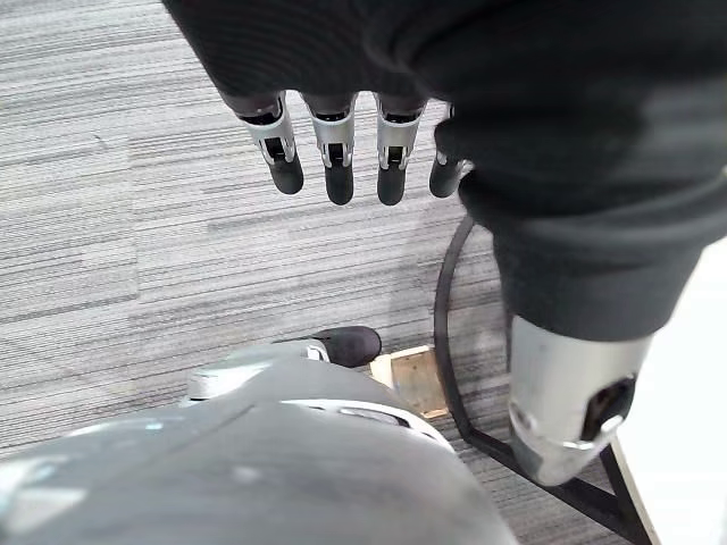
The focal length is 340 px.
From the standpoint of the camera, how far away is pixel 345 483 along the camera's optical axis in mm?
89

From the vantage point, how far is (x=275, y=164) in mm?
163

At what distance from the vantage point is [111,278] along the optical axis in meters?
0.576

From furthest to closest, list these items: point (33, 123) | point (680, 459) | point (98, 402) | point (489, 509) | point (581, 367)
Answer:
point (33, 123)
point (98, 402)
point (680, 459)
point (489, 509)
point (581, 367)

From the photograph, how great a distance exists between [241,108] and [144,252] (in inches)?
23.17

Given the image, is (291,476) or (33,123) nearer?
(291,476)

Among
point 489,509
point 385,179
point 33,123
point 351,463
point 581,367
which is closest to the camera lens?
point 581,367

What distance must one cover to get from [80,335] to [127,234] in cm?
17.9

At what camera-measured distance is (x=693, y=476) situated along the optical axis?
0.227m

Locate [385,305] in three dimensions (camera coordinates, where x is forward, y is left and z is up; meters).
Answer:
(0.596, -0.021, -0.040)

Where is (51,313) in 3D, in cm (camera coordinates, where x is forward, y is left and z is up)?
(55.8, 52.2, -5.0)

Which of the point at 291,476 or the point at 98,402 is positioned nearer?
the point at 291,476

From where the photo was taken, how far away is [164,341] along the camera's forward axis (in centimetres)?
55.8

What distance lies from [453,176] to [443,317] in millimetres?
452

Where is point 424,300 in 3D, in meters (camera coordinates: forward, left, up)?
(0.603, -0.089, -0.031)

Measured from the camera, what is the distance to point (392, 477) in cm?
9.6

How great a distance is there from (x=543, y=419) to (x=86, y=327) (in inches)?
27.23

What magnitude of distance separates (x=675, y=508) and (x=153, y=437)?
304mm

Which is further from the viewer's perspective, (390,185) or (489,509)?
(390,185)

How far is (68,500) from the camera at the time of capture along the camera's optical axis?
0.079 metres

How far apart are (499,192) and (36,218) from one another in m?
0.806

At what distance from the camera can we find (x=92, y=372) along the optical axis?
54.2 centimetres

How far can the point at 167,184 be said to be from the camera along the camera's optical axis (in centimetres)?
61.9
